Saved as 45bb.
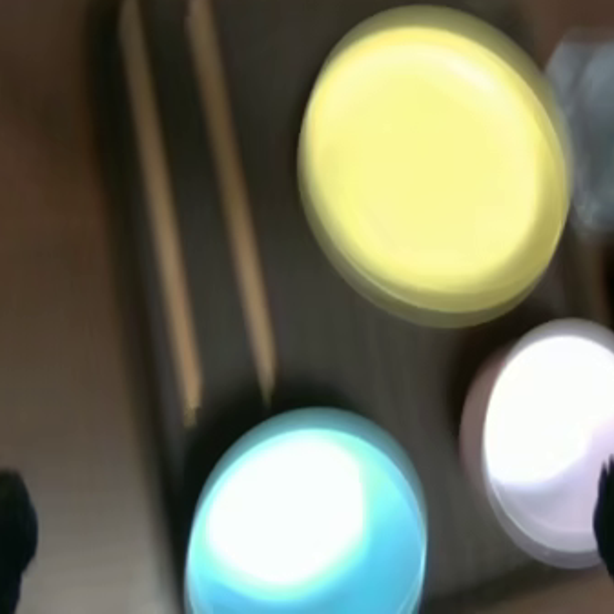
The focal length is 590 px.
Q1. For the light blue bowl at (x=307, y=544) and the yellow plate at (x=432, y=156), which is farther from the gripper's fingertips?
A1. the yellow plate

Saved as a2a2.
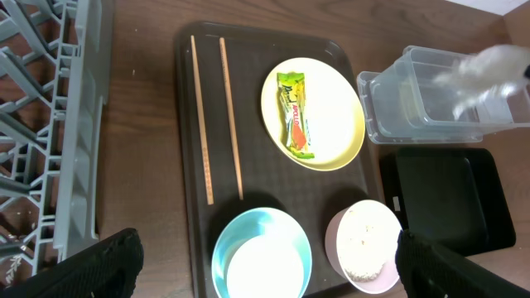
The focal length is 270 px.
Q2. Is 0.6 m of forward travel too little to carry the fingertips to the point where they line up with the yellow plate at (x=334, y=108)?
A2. no

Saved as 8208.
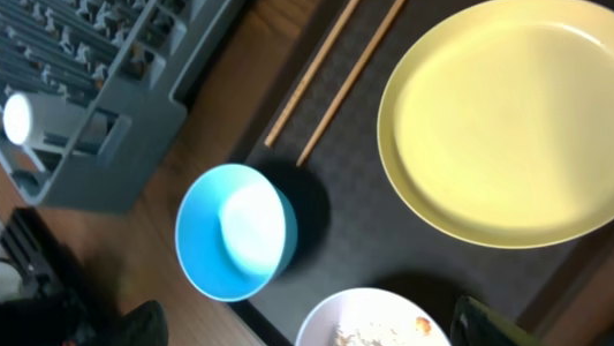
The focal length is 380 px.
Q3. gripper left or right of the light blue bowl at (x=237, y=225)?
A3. right

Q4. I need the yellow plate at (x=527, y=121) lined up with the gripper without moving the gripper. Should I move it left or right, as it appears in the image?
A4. left

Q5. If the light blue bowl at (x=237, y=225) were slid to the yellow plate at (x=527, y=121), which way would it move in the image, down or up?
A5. up

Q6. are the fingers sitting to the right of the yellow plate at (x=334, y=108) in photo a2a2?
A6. no

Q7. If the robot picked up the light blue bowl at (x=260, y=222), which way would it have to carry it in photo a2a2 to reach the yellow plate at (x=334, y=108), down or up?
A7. up

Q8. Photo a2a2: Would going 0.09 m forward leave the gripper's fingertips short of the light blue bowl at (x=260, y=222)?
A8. yes

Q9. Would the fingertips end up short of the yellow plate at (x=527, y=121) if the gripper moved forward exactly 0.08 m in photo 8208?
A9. yes

